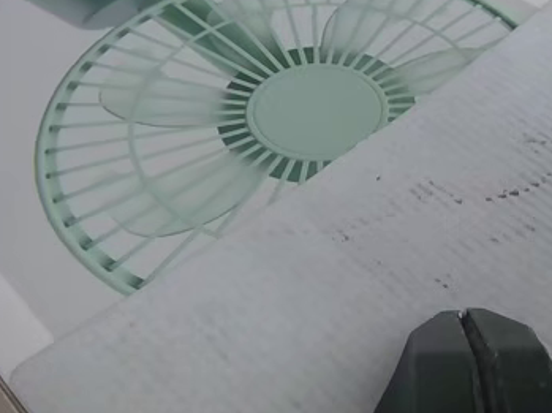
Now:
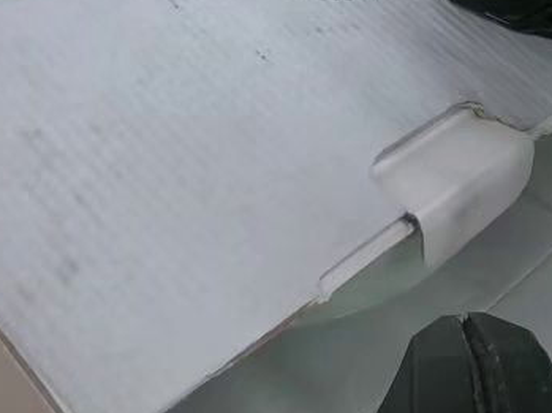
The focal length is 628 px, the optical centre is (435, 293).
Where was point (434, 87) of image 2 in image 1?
out of view
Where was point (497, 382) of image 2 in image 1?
on the gripper
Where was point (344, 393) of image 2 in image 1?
out of view
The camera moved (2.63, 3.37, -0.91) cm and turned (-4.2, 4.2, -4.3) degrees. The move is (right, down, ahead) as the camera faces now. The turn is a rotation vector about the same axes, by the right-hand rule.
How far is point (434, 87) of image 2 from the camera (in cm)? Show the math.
Match in image 1: out of view, so can't triangulate
Depth: about 12.1 cm
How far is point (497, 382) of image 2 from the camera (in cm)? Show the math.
Match in image 1: it moves with the camera, so can't triangulate
Depth: about 7.2 cm
